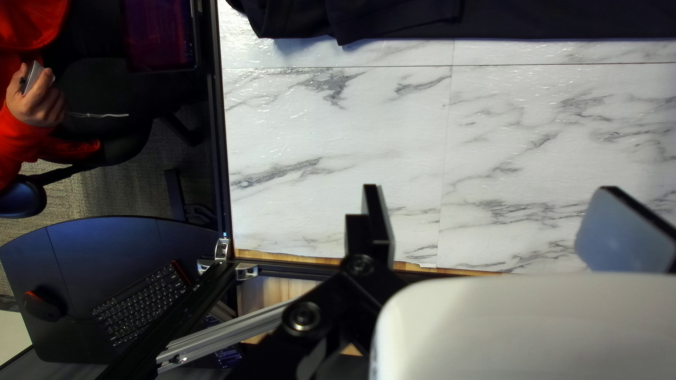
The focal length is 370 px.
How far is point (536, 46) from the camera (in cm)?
44.1
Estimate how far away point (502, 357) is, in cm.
6.4
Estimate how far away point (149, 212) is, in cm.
159.1
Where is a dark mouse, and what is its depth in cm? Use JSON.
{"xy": [41, 306], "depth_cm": 92.3}
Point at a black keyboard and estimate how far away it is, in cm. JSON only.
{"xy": [125, 314], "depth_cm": 88.3}
